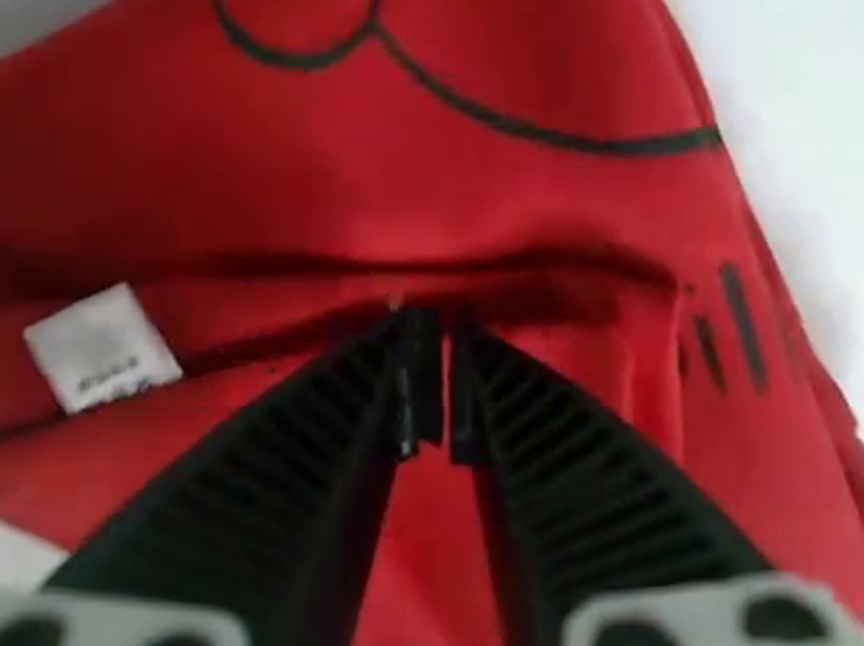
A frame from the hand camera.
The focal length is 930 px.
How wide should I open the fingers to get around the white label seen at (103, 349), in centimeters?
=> Roughly 1.8 cm
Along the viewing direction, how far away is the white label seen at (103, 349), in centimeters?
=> Roughly 14.3 cm
